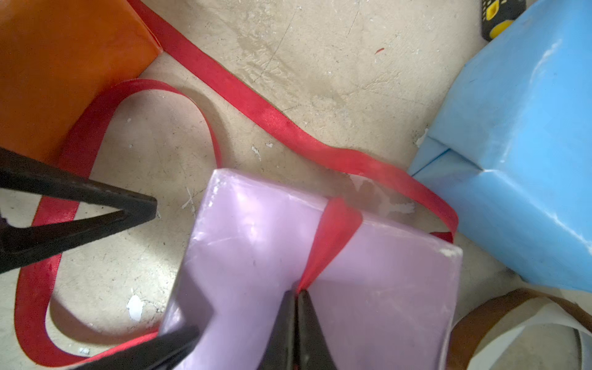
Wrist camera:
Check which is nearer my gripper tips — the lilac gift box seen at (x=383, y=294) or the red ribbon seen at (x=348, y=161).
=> lilac gift box
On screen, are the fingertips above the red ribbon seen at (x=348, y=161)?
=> no
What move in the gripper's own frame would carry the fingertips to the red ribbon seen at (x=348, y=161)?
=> 4.5 cm right, then 2.4 cm up, then 10.8 cm forward
